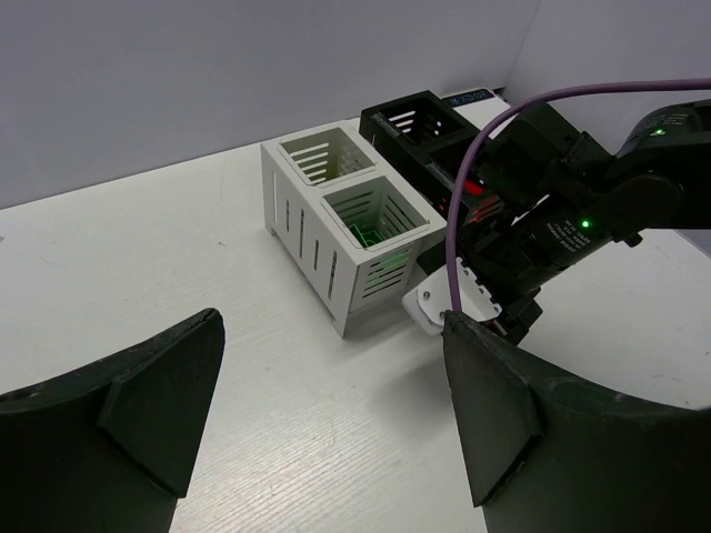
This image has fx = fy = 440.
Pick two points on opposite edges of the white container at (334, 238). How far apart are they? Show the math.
Physical size ≈ 15.7 cm
Edge pixels: (287, 251), (396, 171)
Size in the image = √((396 − 287)² + (251 − 171)²) = 135 px
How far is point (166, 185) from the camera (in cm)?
59.1
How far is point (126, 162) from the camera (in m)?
0.58
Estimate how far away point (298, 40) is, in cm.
58.0
